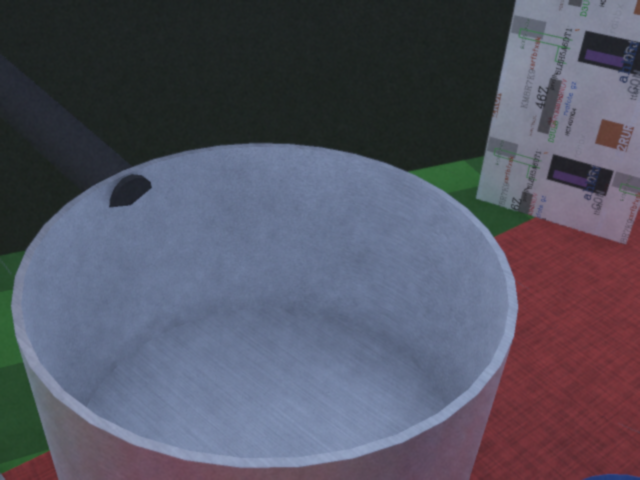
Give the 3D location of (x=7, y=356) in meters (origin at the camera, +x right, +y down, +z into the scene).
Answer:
(-0.145, 0.054, 0.356)

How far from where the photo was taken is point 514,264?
1.410 ft

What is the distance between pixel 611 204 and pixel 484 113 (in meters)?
0.540

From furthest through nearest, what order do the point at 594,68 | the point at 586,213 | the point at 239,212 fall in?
1. the point at 586,213
2. the point at 594,68
3. the point at 239,212

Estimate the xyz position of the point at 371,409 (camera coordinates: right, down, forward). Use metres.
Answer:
(0.022, 0.074, 0.335)

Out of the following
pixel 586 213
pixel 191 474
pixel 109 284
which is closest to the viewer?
pixel 191 474

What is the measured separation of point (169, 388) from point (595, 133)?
0.871 ft

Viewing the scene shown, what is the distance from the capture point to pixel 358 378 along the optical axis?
1.145 feet

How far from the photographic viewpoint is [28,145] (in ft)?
2.413

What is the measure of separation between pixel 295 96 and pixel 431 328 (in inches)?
21.03

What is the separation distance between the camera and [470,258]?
300mm

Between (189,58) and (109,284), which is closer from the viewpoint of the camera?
(109,284)

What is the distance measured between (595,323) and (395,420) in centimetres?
13.0

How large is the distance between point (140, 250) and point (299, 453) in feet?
0.360

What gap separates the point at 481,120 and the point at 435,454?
79.1 centimetres

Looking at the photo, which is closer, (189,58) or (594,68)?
(594,68)

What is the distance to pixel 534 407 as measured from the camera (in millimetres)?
345

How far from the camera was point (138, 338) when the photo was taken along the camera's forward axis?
0.355 meters

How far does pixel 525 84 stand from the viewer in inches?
16.86

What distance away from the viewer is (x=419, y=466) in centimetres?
22.2

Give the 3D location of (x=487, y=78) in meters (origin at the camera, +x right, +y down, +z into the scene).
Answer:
(0.203, -0.196, 0.931)

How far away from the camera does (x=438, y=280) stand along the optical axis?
32.5cm

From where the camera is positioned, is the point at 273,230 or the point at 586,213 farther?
the point at 586,213
